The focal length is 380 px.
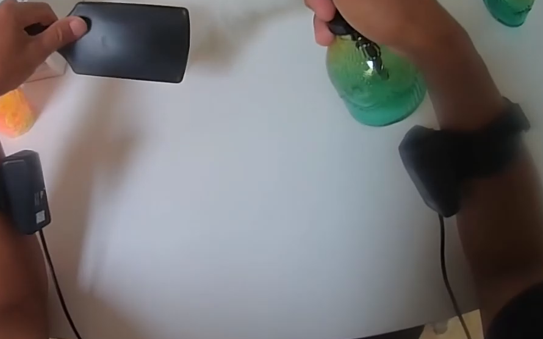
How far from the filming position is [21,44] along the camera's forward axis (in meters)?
0.25

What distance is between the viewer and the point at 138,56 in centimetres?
31.8

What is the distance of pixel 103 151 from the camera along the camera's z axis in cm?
39.2

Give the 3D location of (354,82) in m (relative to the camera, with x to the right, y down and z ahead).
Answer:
(0.066, -0.065, 0.281)

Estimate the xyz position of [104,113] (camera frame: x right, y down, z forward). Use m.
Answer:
(-0.198, -0.066, 0.410)

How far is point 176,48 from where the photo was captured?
12.72 inches

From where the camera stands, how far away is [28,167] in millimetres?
256

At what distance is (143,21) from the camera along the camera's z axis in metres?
0.31

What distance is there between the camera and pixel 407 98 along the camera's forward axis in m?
0.28

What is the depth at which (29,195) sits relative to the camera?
26.0 cm

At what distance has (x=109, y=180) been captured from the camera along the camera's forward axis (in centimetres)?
38.1
